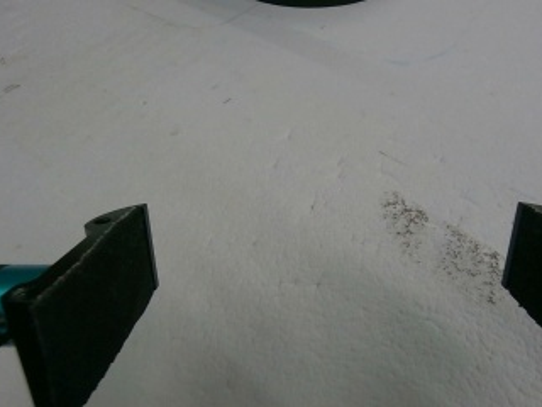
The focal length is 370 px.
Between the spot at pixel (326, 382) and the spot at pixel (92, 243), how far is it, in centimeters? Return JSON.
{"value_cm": 7.9}

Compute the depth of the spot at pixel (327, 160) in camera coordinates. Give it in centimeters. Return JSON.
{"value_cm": 16.3}

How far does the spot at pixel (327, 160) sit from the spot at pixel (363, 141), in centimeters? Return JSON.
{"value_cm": 2.0}

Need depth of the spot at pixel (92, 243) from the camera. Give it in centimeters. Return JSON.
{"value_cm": 7.1}

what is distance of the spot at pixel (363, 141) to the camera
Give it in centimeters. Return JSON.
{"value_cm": 16.8}

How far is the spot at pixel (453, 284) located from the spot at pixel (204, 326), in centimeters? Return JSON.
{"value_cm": 8.6}

